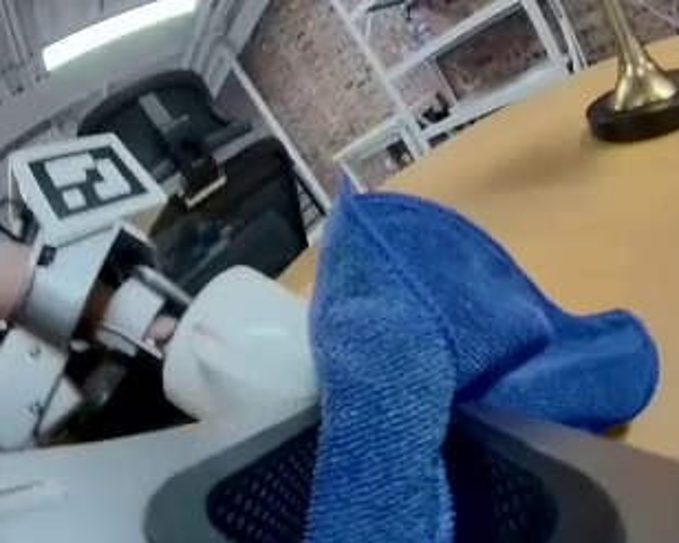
the blue cloth at <411, 323> compared to the mug at <230, 341>, nearer ... blue cloth
nearer item, point <627, 301> vs point <318, 213> ... point <627, 301>
the mug at <230, 341> / the blue cloth at <411, 323> distance (cm) ... 7.5
distance point <627, 301> to point <415, 54> (cm) ... 191.0
estimated depth of point <499, 354> (cm) ... 9.5
